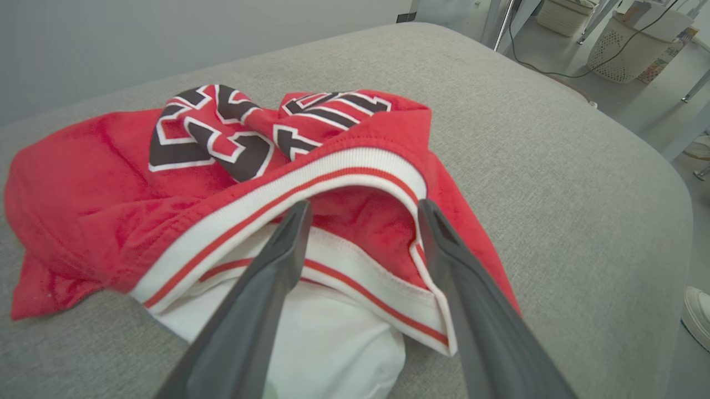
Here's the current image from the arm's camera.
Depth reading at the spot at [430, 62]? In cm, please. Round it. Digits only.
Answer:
36
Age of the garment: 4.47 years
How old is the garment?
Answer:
4.47 years
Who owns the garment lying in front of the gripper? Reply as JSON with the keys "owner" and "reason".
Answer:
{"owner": null, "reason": "The photo can't show who owns the garment."}
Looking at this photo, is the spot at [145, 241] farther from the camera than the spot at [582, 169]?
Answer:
no
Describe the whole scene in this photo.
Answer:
A crumpled red garment with white striped trim and bold black lettering outlined in white lies on a grey fabric-covered surface, with white cloth beside its trim. Two dark gripper fingers reach in from the bottom edge. In the background are a floor, a cable and a light-coloured basket.
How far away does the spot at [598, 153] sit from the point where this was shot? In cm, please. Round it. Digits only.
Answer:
30
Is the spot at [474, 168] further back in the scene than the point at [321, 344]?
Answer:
yes
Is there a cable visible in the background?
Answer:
Yes, a dark cable is visible in the background.
